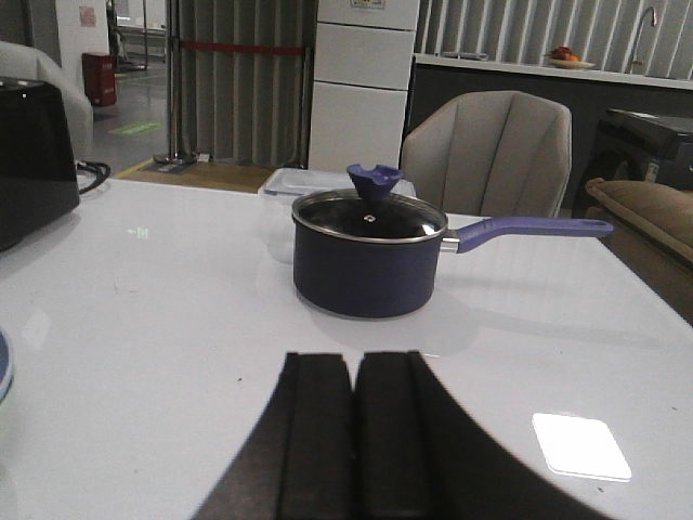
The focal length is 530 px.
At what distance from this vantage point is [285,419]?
0.293ft

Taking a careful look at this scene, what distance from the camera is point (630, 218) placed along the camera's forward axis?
58.02 inches

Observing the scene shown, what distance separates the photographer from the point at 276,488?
0.074 metres

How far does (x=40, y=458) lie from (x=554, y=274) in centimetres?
61.4

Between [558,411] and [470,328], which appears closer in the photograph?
[558,411]

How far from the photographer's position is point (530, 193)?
1467mm

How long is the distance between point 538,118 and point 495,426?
1.257 metres

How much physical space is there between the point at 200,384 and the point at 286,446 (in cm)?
37.8

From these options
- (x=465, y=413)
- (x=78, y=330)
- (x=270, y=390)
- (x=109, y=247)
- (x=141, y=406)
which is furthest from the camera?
(x=109, y=247)

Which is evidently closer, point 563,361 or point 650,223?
point 563,361

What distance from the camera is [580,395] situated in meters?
0.466

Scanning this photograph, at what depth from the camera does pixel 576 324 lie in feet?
1.938

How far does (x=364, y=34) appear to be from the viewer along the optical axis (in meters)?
3.190

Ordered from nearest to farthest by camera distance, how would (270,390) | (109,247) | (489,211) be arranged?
(270,390)
(109,247)
(489,211)

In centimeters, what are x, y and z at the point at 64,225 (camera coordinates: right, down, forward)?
(-37.6, -2.9, 72.6)

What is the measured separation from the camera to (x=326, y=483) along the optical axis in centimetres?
7.6

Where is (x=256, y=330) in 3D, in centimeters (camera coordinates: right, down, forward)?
(-8.4, 8.1, 51.8)

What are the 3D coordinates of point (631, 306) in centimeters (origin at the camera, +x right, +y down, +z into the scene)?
(34.8, 7.1, 64.8)

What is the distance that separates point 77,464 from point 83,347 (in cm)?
14.4

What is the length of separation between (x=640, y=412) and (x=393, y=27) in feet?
10.034

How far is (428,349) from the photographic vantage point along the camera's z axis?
51.4 cm

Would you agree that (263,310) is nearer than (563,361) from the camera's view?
No

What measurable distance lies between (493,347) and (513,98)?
4.016 ft
